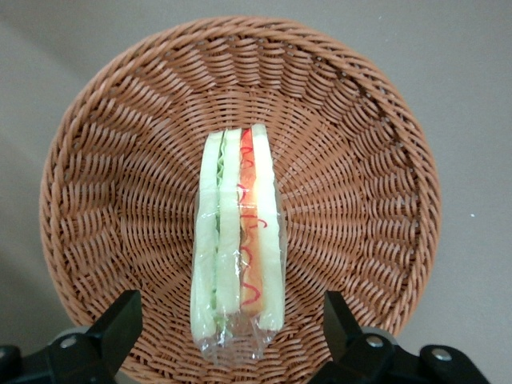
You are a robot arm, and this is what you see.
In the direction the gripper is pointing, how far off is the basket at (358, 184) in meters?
0.109 meters or so.
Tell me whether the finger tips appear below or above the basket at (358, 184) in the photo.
In the photo, the finger tips are below the basket at (358, 184).
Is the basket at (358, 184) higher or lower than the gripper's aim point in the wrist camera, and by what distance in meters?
Estimate: 0.045 meters up.
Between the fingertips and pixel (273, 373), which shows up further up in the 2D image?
In the 2D image, the fingertips appear further up.
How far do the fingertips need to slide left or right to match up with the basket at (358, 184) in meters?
About 0.098 meters to the right.
